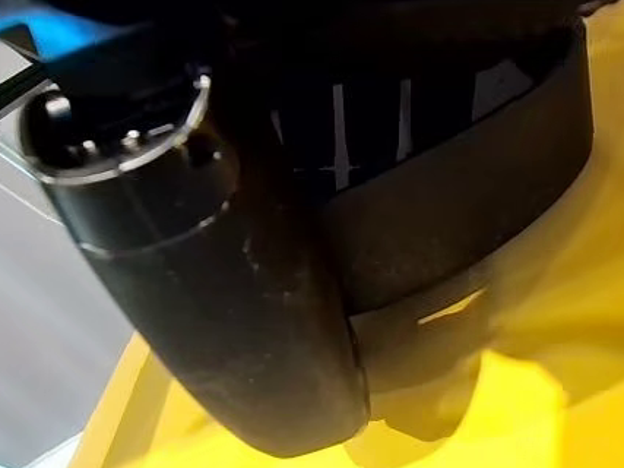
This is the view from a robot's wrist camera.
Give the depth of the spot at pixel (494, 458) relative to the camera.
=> Somewhere near 10.1 cm.
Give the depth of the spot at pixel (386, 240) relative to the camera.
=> Somewhere near 9.9 cm.
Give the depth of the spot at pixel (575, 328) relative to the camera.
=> Somewhere near 10.9 cm.
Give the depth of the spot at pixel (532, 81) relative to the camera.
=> Somewhere near 9.4 cm.
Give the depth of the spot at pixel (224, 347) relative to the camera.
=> Somewhere near 7.0 cm.
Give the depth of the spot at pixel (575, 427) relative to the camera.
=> Somewhere near 9.6 cm.
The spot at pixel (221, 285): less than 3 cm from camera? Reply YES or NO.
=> NO
